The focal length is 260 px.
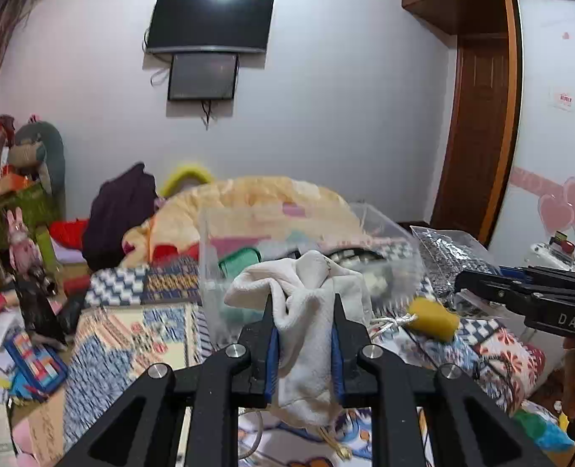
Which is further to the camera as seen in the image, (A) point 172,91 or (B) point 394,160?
(B) point 394,160

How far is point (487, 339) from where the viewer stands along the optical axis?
0.769ft

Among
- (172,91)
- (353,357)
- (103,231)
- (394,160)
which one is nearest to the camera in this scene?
(353,357)

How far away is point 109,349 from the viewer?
0.651 ft

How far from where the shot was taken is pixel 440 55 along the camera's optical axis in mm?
1654

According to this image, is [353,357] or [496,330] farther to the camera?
[496,330]

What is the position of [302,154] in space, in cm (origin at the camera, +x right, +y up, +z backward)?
(9.9, 54.3, -171.5)

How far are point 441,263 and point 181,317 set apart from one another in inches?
10.27

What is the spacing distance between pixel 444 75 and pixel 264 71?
5.597ft

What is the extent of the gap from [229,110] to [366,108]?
3.278ft

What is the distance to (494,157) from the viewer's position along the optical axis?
150.9 cm

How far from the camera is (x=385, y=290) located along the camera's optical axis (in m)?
0.272

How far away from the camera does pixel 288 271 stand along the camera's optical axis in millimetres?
121

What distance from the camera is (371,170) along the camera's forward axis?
6.370ft

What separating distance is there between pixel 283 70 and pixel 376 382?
1.736 m

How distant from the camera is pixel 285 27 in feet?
4.197

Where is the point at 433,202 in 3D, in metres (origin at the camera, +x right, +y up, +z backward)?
(1.432, 0.312, -2.258)

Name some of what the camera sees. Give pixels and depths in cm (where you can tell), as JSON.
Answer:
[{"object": "clear plastic bin", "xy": [221, 259]}, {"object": "cream drawstring pouch", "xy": [306, 327], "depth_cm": 9.5}, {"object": "patterned bedspread", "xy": [137, 344], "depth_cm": 21.4}, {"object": "yellow sponge", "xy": [433, 319], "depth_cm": 23.7}]
